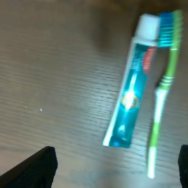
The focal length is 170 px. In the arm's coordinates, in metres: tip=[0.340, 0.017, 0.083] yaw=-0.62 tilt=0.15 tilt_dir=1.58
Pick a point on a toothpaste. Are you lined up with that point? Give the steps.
Toothpaste: at (132, 89)
Spot straight below the gripper: (119, 101)
Error right in the image ≈ 0.013 m
Error up in the image ≈ 0.014 m
Image right, in the arm's axes = (cos(yaw), sin(yaw)) = (cos(-0.62), sin(-0.62)) = (0.814, -0.581)
Image up, in the arm's axes = (-sin(yaw), cos(yaw)) = (0.581, 0.814)
Move = error right · image right + error up · image up = 0.013 · (0.814, -0.581) + 0.014 · (0.581, 0.814) = (0.019, 0.004) m
Goal = tip + move = (0.340, 0.017) + (0.019, 0.004) = (0.359, 0.021) m
Length of the move = √(0.019² + 0.004²) = 0.019 m
Lined up (within 0.02 m)? 0.019 < 0.02, so yes
